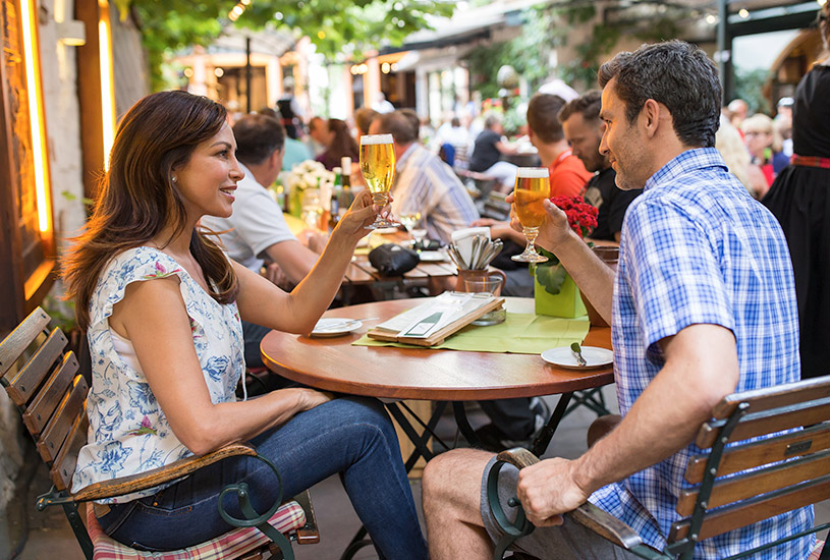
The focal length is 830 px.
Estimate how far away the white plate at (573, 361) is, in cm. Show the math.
Edge pixels: (540, 357), (613, 357)
Physical span ≈ 17.8 cm
Apparent span = 613 - 540 = 73 px
Distance = focal length * physical span / apparent span = 830 * 17.8 / 73 = 202.4 cm
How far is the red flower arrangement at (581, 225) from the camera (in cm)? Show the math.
Edge pixels: (578, 196), (551, 295)
Physical span ≈ 30.2 cm
Apparent span = sqrt((578 - 551)^2 + (295 - 196)^2) = 103 px
Distance = focal length * physical span / apparent span = 830 * 30.2 / 103 = 243.4 cm
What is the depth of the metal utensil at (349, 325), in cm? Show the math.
Edge pixels: (315, 324), (377, 322)
Physical span ≈ 18.1 cm
Apparent span = sqrt((377 - 315)^2 + (324 - 322)^2) = 62 px
Distance = focal length * physical span / apparent span = 830 * 18.1 / 62 = 242.3 cm
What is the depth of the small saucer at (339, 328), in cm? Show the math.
Edge pixels: (314, 327), (361, 327)
Physical span ≈ 13.7 cm
Apparent span = 361 - 314 = 47 px
Distance = focal length * physical span / apparent span = 830 * 13.7 / 47 = 241.9 cm
